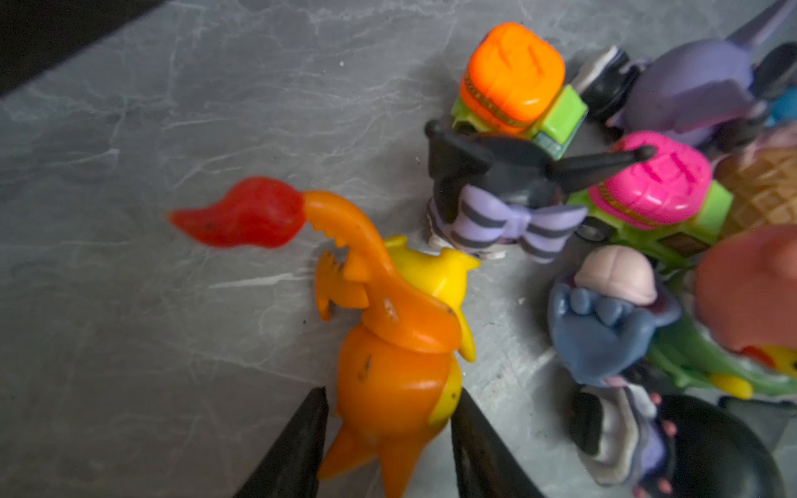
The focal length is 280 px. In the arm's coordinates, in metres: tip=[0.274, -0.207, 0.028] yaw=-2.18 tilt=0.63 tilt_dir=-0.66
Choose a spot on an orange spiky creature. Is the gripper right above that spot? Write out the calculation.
Orange spiky creature: at (388, 379)
Spot straight below the gripper: (386, 405)
Offset right in the picture ≈ 0.000 m
Offset up in the picture ≈ 0.014 m
Picture right, in the arm's axes = (cos(yaw), sin(yaw)) = (cos(-2.18), sin(-2.18)) = (-0.572, -0.820)
Picture up, in the arm's axes = (-sin(yaw), cos(yaw)) = (0.820, -0.572)
Move = offset right × picture right + offset up × picture up = 0.000 × (-0.572, -0.820) + 0.014 × (0.820, -0.572) = (0.011, -0.008) m
Target = tip + move = (0.274, -0.207) + (0.011, -0.008) = (0.285, -0.215) m
Distance to move = √(0.011² + (-0.008)²) = 0.014 m
Lined up (within 0.02 m)? 0.014 < 0.02, so yes
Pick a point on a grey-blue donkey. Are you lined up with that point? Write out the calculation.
Grey-blue donkey: at (604, 328)
Spot straight below the gripper: (386, 405)
Offset right in the picture ≈ 0.069 m
Offset up in the picture ≈ 0.024 m
Picture right, in the arm's axes = (cos(yaw), sin(yaw)) = (cos(-2.18), sin(-2.18)) = (-0.572, -0.820)
Picture up, in the arm's axes = (-sin(yaw), cos(yaw)) = (0.820, -0.572)
Move = offset right × picture right + offset up × picture up = 0.069 × (-0.572, -0.820) + 0.024 × (0.820, -0.572) = (-0.020, -0.070) m
Target = tip + move = (0.274, -0.207) + (-0.020, -0.070) = (0.254, -0.277) m
Distance to move = √((-0.020)² + (-0.070)²) = 0.073 m
Lined up (within 0.02 m)? 0.073 ≥ 0.02, so no
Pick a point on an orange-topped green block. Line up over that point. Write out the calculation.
Orange-topped green block: at (513, 73)
Spot straight below the gripper: (386, 405)
Offset right in the picture ≈ 0.040 m
Offset up in the picture ≈ 0.098 m
Picture right, in the arm's axes = (cos(yaw), sin(yaw)) = (cos(-2.18), sin(-2.18)) = (-0.572, -0.820)
Picture up, in the arm's axes = (-sin(yaw), cos(yaw)) = (0.820, -0.572)
Move = offset right × picture right + offset up × picture up = 0.040 × (-0.572, -0.820) + 0.098 × (0.820, -0.572) = (0.057, -0.089) m
Target = tip + move = (0.274, -0.207) + (0.057, -0.089) = (0.331, -0.296) m
Distance to move = √(0.057² + (-0.089)²) = 0.106 m
Lined up to begin with (within 0.02 m)? 0.106 ≥ 0.02, so no
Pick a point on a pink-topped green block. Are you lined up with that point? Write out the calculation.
Pink-topped green block: at (655, 181)
Spot straight below the gripper: (386, 405)
Offset right in the picture ≈ 0.084 m
Offset up in the picture ≈ 0.066 m
Picture right, in the arm's axes = (cos(yaw), sin(yaw)) = (cos(-2.18), sin(-2.18)) = (-0.572, -0.820)
Picture up, in the arm's axes = (-sin(yaw), cos(yaw)) = (0.820, -0.572)
Move = offset right × picture right + offset up × picture up = 0.084 × (-0.572, -0.820) + 0.066 × (0.820, -0.572) = (0.006, -0.107) m
Target = tip + move = (0.274, -0.207) + (0.006, -0.107) = (0.280, -0.314) m
Distance to move = √(0.006² + (-0.107)²) = 0.107 m
Lined up (within 0.02 m)? 0.107 ≥ 0.02, so no
